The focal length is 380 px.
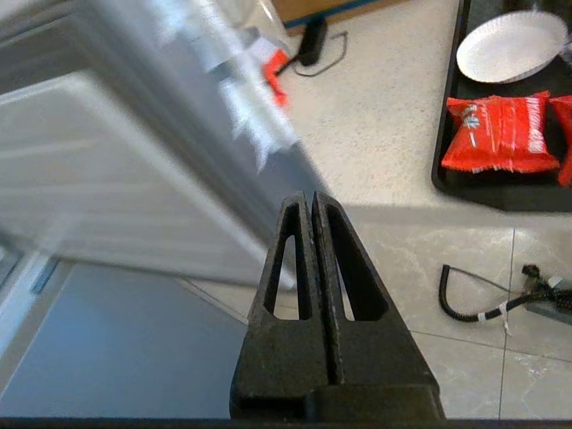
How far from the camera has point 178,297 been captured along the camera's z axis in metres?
0.993

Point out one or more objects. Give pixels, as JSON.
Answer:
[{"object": "paper plate", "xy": [512, 39]}, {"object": "black tray", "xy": [491, 191]}]

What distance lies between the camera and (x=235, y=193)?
1.124 ft

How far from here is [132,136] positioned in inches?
11.04

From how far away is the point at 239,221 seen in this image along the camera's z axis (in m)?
0.366

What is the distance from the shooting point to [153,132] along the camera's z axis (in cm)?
27.8

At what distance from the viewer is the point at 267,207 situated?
36.4 cm

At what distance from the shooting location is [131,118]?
0.875ft

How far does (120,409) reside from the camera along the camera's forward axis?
825 millimetres
